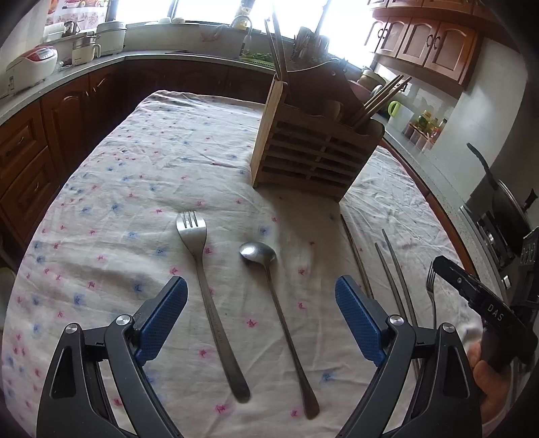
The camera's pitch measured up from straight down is 46°.
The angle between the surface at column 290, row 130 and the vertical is 1°.
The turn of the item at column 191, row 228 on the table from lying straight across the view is 69°.
